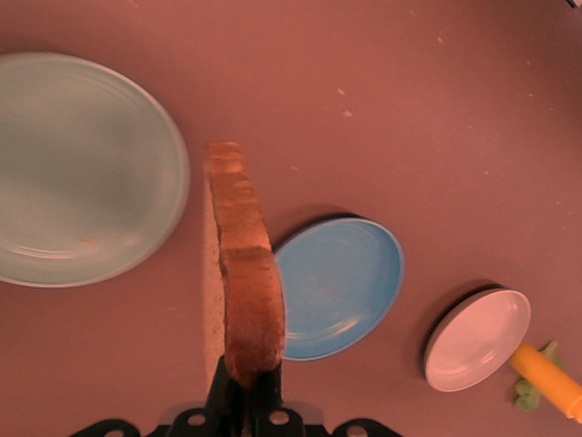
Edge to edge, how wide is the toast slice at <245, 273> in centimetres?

1.7 centimetres

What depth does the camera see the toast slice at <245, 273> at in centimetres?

13.7 centimetres

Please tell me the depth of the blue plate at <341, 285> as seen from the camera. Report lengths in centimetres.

57.5 centimetres

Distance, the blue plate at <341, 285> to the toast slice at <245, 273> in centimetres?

45.4 centimetres

